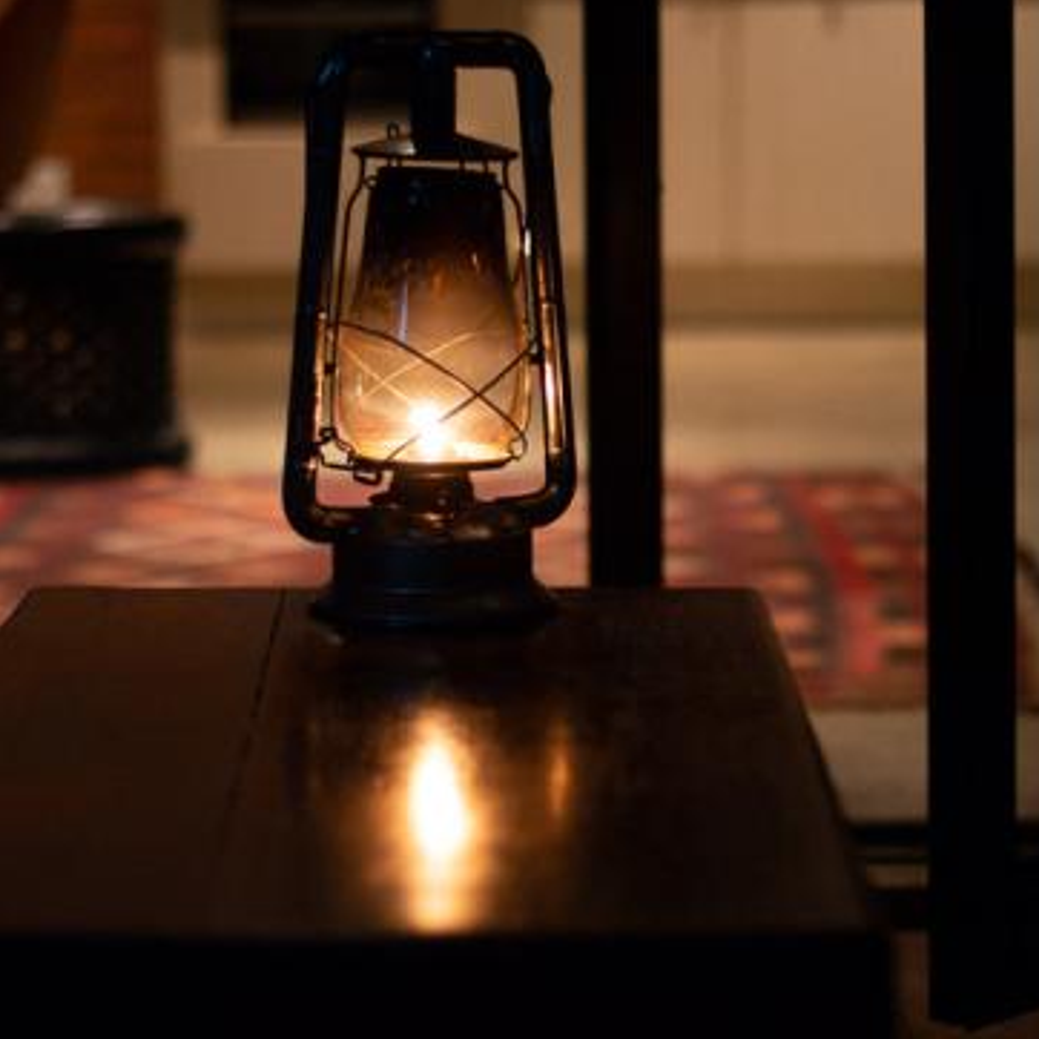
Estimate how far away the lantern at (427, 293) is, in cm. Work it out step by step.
Edge pixels: (427, 30), (427, 631)
True size ~ 37.8 cm
Size in pixels = 631 - 30 = 601 px
Focal length ~ 4050 px
Depth = focal length * true size / size in pixels = 4050 * 37.8 / 601 = 254.7 cm
